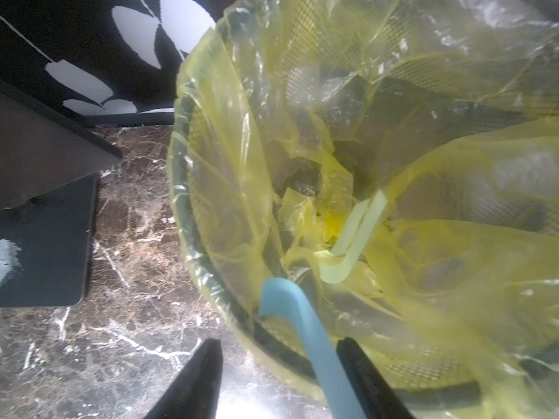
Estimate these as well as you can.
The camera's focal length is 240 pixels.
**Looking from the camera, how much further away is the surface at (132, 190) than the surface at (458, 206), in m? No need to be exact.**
That's about 0.24 m.

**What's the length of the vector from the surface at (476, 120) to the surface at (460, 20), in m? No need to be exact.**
About 0.06 m.

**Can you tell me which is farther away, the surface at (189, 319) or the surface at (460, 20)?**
That would be the surface at (189, 319).

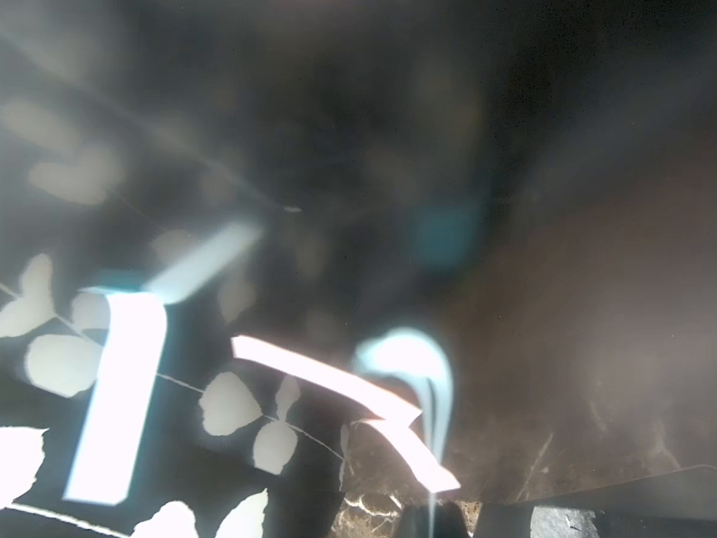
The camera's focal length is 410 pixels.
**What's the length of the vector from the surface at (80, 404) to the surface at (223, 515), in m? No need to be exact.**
About 0.23 m.

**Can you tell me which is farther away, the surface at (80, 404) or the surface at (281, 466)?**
That would be the surface at (281, 466).

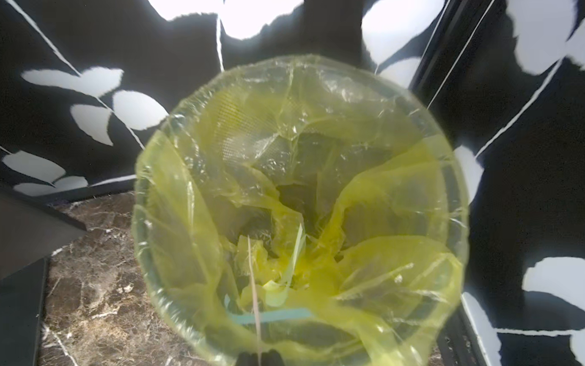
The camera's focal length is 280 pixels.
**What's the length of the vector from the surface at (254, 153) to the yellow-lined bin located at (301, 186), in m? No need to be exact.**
About 0.09 m.

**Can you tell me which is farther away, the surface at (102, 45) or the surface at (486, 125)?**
That would be the surface at (486, 125).

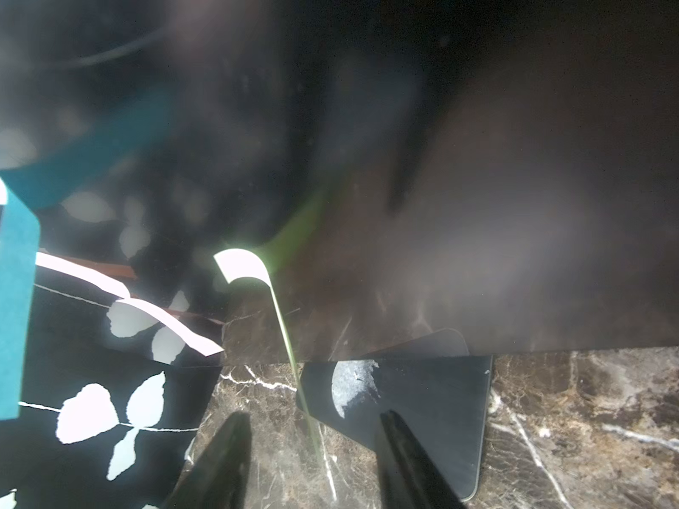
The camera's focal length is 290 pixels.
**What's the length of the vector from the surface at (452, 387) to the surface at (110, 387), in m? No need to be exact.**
About 0.59 m.

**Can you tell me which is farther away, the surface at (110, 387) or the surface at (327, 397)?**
That would be the surface at (110, 387).

